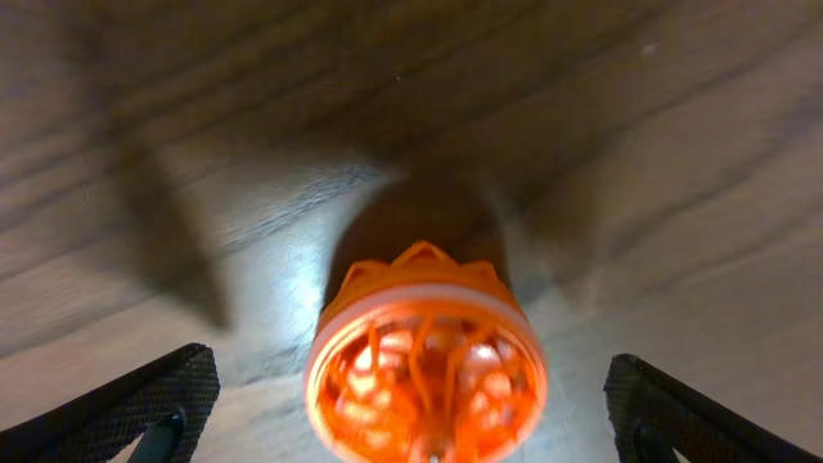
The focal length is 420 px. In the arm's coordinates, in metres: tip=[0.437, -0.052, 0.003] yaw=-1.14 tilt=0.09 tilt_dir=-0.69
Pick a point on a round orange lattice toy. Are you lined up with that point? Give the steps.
Round orange lattice toy: pixel (427, 377)
Going straight down, the gripper lands at: (406, 382)
Offset right in the picture ≈ 0.003 m
Offset up in the picture ≈ 0.012 m
Picture right, in the arm's axes = (cos(yaw), sin(yaw)) = (cos(-1.14), sin(-1.14)) = (0.418, -0.909)
Picture up, in the arm's axes = (-sin(yaw), cos(yaw)) = (0.909, 0.418)
Move = offset right · picture right + offset up · picture up = 0.003 · (0.418, -0.909) + 0.012 · (0.909, 0.418) = (0.012, 0.002) m
New position = tip + move = (0.437, -0.052) + (0.012, 0.002) = (0.449, -0.050) m
Distance to move = √(0.012² + 0.002²) = 0.012 m
Lined up (within 0.02 m)? 0.012 < 0.02, so yes
